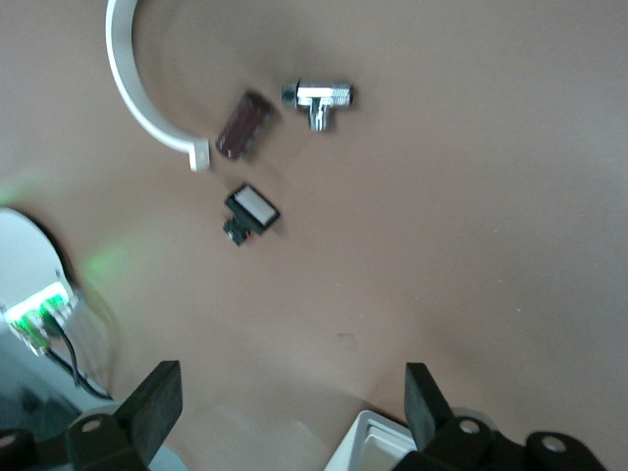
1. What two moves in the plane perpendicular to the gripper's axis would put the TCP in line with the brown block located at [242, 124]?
To line the gripper up with the brown block located at [242, 124] in its own frame, it should move 6cm left and 15cm up.
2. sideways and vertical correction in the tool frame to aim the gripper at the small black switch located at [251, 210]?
The in-plane displacement from the gripper axis to the small black switch located at [251, 210] amounts to 5cm left and 7cm up.
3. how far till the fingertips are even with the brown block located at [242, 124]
19cm forward.
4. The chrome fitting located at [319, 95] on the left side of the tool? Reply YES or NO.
NO.
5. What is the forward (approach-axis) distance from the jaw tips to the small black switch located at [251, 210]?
Estimated 22cm.
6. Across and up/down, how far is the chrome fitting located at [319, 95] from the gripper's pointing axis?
To line the gripper up with the chrome fitting located at [319, 95] in its own frame, it should move 1cm right and 17cm up.
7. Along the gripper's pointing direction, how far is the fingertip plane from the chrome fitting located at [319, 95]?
Approximately 16cm.
